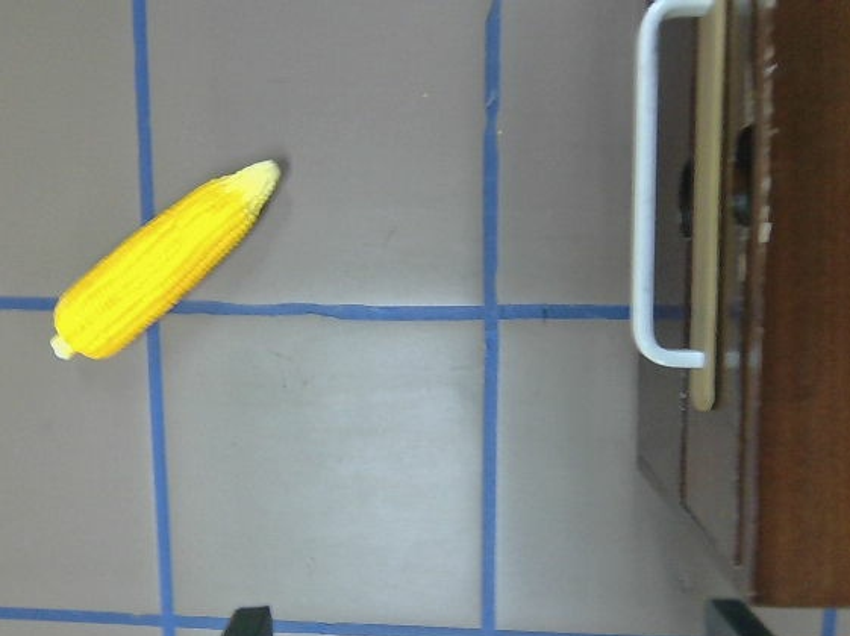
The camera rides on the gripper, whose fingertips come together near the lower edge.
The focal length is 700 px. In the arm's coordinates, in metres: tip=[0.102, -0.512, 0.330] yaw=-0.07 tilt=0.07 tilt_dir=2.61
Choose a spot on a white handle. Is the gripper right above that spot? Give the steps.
White handle: pixel (646, 182)
Where the gripper would land: (481, 407)
Offset right in the image ≈ 0.077 m
Offset up in the image ≈ 0.126 m
Image right, in the arm's axes = (cos(yaw), sin(yaw)) = (cos(-0.07), sin(-0.07)) = (0.998, -0.070)
Image up, in the arm's axes = (-sin(yaw), cos(yaw)) = (0.070, 0.998)
Move = offset right * image right + offset up * image up = 0.077 * (0.998, -0.070) + 0.126 * (0.070, 0.998) = (0.086, 0.120) m
Target = tip + move = (0.102, -0.512) + (0.086, 0.120) = (0.188, -0.392) m
Length of the move = sqrt(0.086^2 + 0.120^2) = 0.148 m
Lined up (within 0.02 m)? 0.148 >= 0.02, so no
